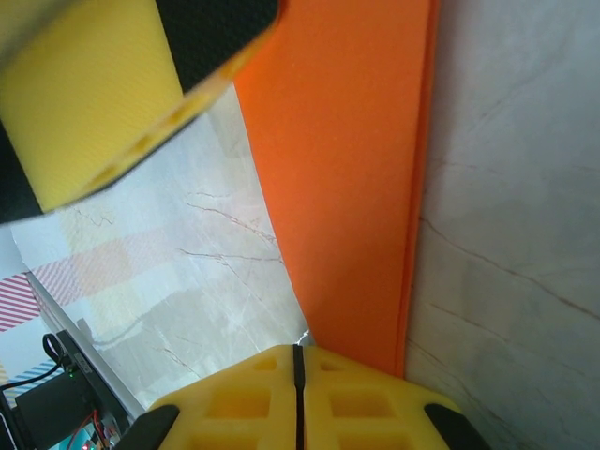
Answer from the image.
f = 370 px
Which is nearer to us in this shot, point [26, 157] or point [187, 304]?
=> point [26, 157]
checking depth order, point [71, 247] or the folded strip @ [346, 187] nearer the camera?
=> the folded strip @ [346, 187]
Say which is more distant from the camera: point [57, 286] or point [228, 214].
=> point [57, 286]
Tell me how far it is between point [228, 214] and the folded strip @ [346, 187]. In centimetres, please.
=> 4.3cm
